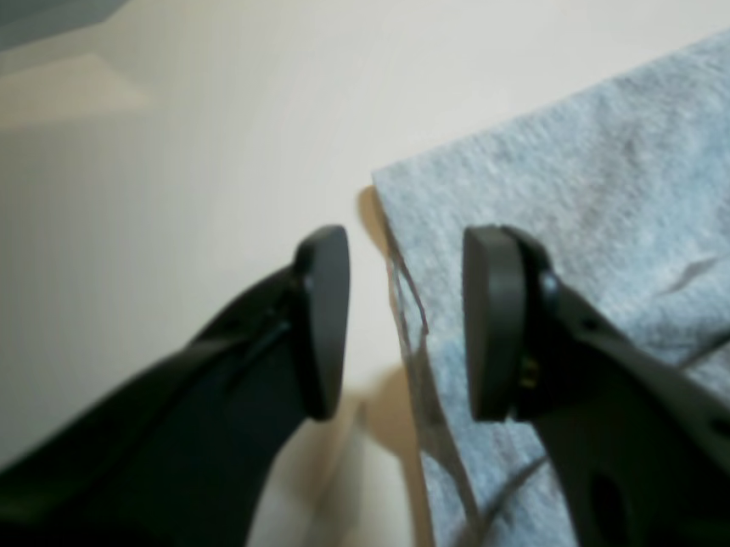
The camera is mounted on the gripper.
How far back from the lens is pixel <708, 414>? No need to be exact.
0.06 metres.
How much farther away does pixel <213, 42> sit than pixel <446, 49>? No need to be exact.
0.09 metres.
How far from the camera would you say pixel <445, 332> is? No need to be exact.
0.19 metres.
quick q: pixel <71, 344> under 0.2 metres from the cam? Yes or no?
No.
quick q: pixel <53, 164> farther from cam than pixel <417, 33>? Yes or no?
Yes.
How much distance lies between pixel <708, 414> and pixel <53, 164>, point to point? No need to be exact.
0.43 metres.
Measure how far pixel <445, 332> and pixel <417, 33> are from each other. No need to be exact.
0.17 metres.
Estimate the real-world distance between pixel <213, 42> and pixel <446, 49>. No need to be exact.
0.18 metres.
